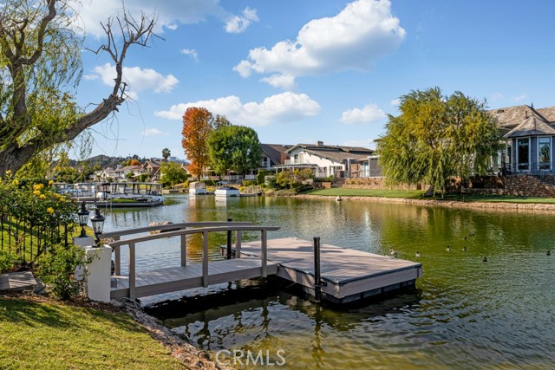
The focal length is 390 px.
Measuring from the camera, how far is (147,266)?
13125 millimetres

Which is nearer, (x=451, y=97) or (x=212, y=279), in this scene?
(x=212, y=279)

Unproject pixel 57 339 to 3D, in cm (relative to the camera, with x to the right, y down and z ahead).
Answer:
(-291, 204, 514)

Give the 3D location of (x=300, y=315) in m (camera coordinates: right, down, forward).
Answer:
(0.52, 2.94, 8.74)

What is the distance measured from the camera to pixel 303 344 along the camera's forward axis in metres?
7.30

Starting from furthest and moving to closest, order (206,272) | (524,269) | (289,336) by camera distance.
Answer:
1. (524,269)
2. (206,272)
3. (289,336)

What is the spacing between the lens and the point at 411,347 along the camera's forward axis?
23.1 feet

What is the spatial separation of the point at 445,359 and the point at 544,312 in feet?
11.7

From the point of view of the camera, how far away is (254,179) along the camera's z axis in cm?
6612

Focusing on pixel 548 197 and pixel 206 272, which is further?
pixel 548 197

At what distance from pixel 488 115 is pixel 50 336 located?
123 feet

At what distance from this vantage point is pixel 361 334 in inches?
302

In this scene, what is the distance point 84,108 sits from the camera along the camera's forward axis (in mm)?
9227

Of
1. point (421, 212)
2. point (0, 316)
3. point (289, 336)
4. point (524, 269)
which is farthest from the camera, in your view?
point (421, 212)

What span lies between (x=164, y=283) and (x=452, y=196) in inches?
1286

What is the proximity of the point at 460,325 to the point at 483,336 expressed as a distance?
1.86ft

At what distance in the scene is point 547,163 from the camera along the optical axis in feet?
112

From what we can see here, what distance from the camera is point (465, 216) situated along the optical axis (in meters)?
26.0

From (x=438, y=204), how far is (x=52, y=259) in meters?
32.7

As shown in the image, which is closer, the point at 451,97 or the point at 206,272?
the point at 206,272

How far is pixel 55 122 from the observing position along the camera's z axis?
844cm

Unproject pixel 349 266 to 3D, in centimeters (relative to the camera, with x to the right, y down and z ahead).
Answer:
(194, 221, 1053)

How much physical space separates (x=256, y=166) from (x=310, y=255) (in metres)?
58.8
